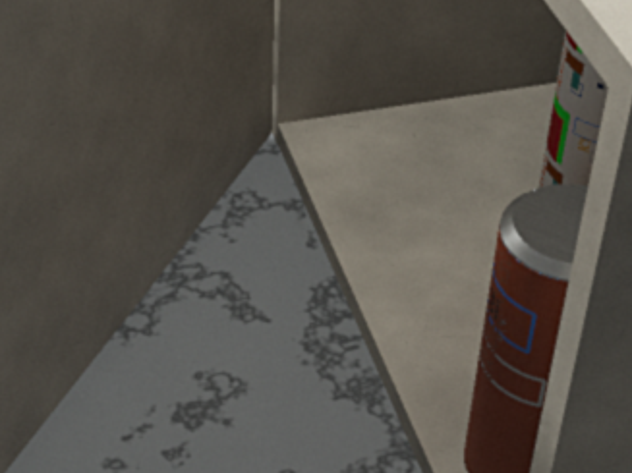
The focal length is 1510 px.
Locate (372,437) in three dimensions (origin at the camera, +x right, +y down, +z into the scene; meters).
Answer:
(0.025, 0.088, 0.664)

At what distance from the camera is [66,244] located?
628 millimetres

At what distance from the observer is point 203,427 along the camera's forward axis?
664mm

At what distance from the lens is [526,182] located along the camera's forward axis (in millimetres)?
784

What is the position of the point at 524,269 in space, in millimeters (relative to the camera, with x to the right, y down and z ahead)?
(73, 12, 539)

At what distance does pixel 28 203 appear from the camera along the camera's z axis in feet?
1.921

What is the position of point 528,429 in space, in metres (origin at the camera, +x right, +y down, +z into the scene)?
(0.081, 0.074, 0.583)

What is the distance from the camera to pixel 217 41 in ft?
2.353

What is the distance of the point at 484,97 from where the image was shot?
0.840m

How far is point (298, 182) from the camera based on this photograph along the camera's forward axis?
2.591 ft

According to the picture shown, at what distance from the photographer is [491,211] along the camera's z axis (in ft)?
2.510

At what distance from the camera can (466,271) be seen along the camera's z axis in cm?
73.0
